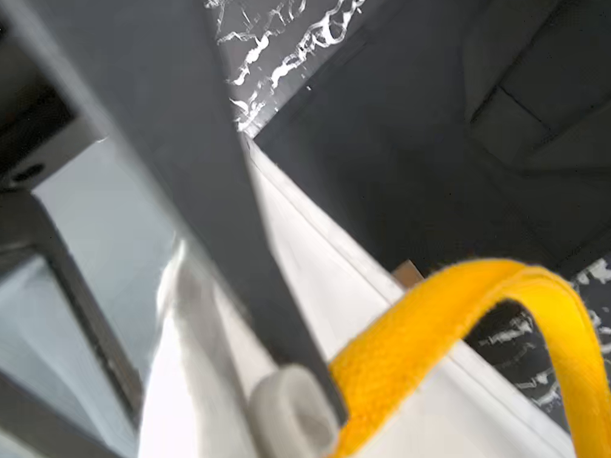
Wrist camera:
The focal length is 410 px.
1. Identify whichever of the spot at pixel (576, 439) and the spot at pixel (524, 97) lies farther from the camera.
the spot at pixel (524, 97)
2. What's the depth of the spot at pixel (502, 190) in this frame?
34.9cm
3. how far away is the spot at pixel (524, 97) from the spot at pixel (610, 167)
7.7cm
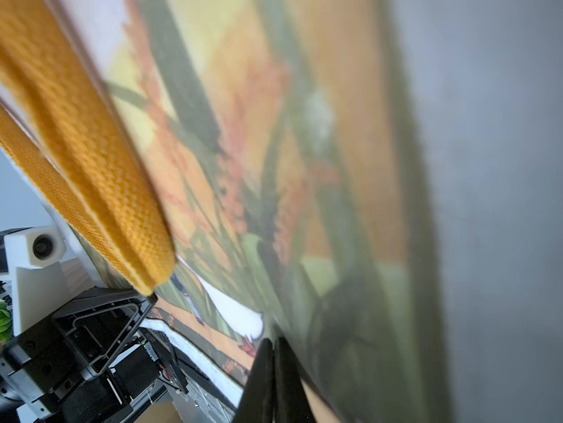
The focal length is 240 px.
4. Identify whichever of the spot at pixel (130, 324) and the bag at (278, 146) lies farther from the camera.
the spot at pixel (130, 324)
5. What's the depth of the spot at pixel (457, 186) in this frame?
3.8cm
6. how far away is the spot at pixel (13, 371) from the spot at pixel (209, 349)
15.0cm
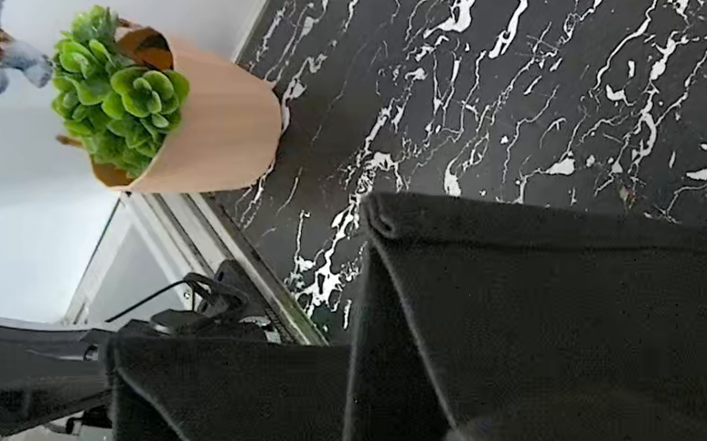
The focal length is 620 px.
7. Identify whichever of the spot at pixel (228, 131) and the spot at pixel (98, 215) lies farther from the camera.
the spot at pixel (98, 215)
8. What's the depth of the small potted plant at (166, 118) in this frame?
54.1cm
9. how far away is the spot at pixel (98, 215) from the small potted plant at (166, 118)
34.8cm
